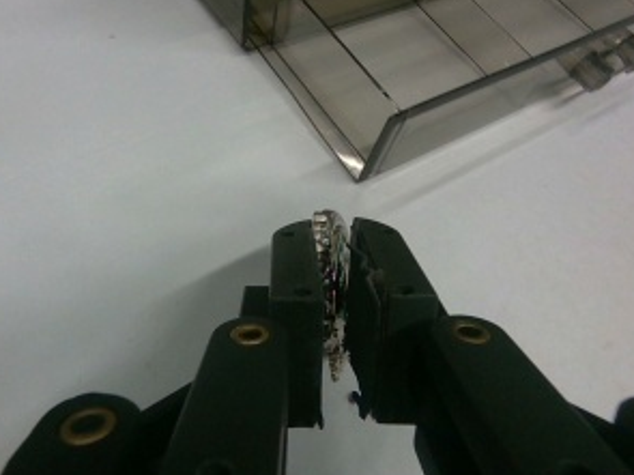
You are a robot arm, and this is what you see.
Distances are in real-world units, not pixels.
- Euclidean the spot at (127, 200)–the spot at (84, 291): 3.0cm
- nearer the camera, the spot at (448, 450) or the spot at (127, 200): the spot at (448, 450)
- the spot at (495, 157) camera depth: 17.0cm
- closer to camera (the spot at (84, 291) vs the spot at (54, 424)): the spot at (54, 424)
